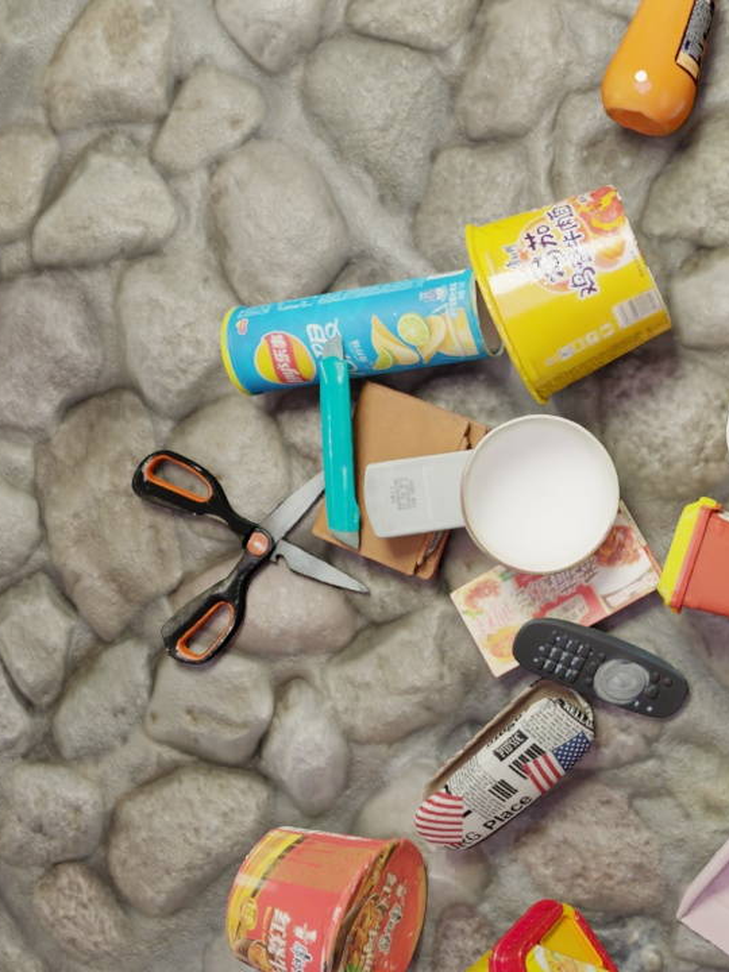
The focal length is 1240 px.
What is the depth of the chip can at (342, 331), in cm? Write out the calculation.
Edge pixels: (223, 354), (478, 313)
True span parallel to the image plane: about 19.8 cm
Span in the image = sqrt((478 - 223)^2 + (354 - 313)^2) = 258 px
Depth = focal length * true span / span in the image = 1240 * 19.8 / 258 = 95.2 cm
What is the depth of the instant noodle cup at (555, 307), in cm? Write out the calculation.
Edge pixels: (470, 224), (546, 401)
True span parallel to the image plane: about 13.6 cm
Span in the image = sqrt((546 - 470)^2 + (401 - 224)^2) = 193 px
Depth = focal length * true span / span in the image = 1240 * 13.6 / 193 = 87.4 cm
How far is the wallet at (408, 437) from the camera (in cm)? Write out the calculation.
Edge pixels: (426, 401), (369, 560)
True span parallel to the image plane: about 13.2 cm
Span in the image = sqrt((426 - 369)^2 + (560 - 401)^2) = 169 px
Depth = focal length * true span / span in the image = 1240 * 13.2 / 169 = 96.9 cm
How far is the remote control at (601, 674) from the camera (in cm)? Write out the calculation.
Edge pixels: (517, 632), (686, 703)
True span parallel to the image plane: about 13.7 cm
Span in the image = sqrt((686 - 517)^2 + (703 - 632)^2) = 183 px
Depth = focal length * true span / span in the image = 1240 * 13.7 / 183 = 92.8 cm
